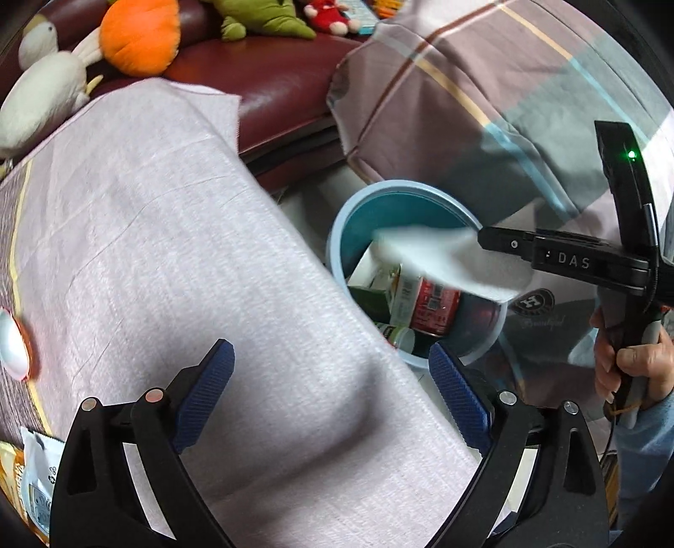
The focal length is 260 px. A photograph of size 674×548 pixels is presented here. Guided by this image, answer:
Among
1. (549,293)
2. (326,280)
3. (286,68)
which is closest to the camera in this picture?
(326,280)

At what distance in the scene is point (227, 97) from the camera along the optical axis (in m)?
0.341

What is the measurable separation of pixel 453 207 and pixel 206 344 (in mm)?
326

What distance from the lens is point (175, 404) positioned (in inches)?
2.52

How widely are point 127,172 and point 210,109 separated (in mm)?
236

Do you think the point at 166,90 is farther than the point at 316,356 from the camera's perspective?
Yes

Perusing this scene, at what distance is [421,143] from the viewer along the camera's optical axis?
315 mm

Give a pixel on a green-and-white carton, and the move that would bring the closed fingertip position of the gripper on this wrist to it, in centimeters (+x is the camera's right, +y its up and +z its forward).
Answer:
[374, 287], offset (6.4, 1.6, 23.3)

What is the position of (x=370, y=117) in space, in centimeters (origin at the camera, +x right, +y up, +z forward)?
(6.0, 23.2, 33.1)

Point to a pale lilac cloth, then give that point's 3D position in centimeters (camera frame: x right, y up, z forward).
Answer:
[177,261], at (-10.0, 0.8, 14.9)

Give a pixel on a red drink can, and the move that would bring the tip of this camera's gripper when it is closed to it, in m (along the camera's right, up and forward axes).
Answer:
(434, 304), offset (0.144, -0.007, 0.204)

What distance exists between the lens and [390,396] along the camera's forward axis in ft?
0.468

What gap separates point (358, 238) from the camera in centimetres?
36.5

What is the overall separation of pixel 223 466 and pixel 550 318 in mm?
432

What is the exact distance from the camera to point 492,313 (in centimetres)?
26.7

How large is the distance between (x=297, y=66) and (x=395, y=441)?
0.626 meters

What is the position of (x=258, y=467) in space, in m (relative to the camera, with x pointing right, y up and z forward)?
(-0.040, -0.108, 0.110)

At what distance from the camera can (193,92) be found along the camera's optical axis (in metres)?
0.307

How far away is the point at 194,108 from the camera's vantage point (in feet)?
0.753

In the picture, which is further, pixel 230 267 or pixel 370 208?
pixel 370 208
